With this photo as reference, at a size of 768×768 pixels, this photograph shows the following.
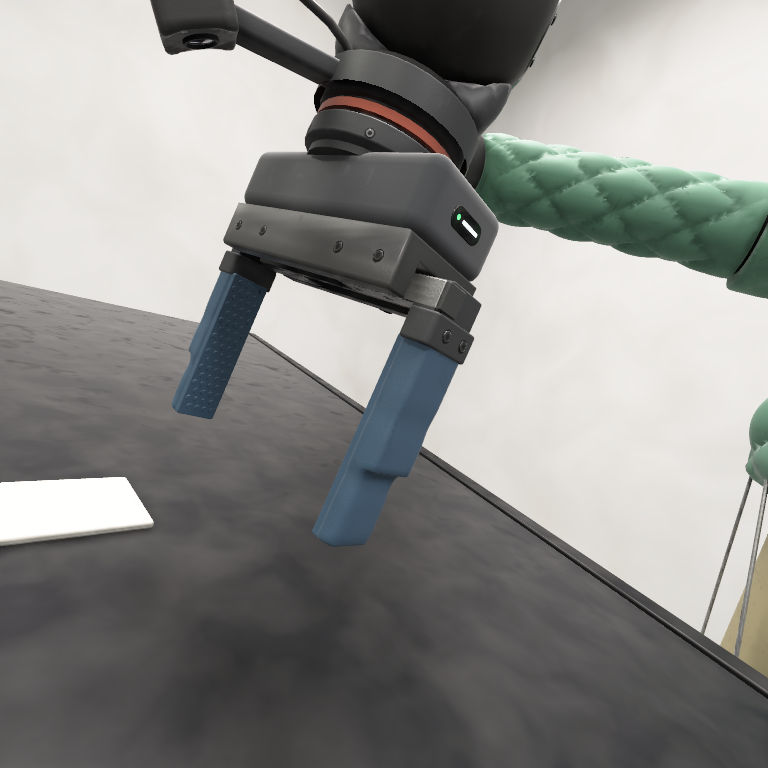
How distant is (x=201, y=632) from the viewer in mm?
196

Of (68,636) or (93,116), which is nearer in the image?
(68,636)

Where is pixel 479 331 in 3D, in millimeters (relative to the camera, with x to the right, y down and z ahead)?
(496, -273, 2394)

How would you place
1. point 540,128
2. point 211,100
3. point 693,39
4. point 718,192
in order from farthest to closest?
point 540,128
point 211,100
point 693,39
point 718,192

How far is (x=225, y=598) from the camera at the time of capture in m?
0.221

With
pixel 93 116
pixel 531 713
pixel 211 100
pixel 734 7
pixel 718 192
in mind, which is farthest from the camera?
pixel 211 100

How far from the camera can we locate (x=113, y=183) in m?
1.945

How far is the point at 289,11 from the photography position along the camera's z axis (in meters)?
2.096

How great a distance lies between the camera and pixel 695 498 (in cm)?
145.5

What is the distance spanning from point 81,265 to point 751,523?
2597 mm

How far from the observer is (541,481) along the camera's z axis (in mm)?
1939

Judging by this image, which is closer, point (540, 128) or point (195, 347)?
point (195, 347)

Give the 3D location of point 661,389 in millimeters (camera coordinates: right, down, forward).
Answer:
(959, 19, 1592)

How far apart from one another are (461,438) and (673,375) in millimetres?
1050

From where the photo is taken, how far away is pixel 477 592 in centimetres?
28.9

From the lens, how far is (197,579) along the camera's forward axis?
0.750 feet

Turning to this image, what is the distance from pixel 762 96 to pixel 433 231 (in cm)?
198.2

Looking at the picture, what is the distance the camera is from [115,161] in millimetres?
1929

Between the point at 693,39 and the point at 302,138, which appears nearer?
the point at 693,39

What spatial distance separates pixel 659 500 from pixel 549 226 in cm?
131.1

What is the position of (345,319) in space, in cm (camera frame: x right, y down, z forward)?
(-22.0, -36.9, 263.5)

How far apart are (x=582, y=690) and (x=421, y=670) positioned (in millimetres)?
85

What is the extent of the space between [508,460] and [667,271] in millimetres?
985
